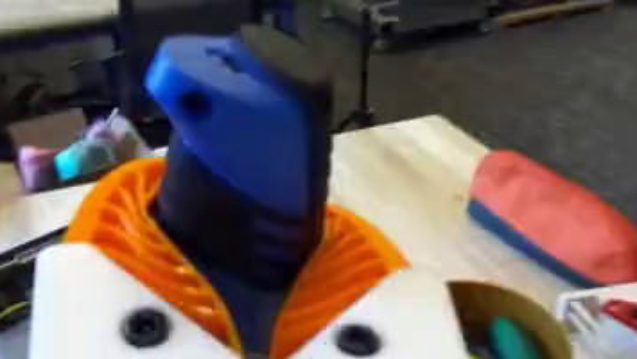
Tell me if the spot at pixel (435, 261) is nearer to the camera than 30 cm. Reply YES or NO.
NO.
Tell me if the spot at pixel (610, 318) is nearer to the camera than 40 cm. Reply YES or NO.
NO.
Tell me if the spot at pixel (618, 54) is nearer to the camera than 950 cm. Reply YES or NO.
YES.
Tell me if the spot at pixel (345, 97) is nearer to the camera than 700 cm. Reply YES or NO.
YES.
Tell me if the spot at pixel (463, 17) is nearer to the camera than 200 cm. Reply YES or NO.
NO.
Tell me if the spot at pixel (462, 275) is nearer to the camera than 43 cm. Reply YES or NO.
NO.
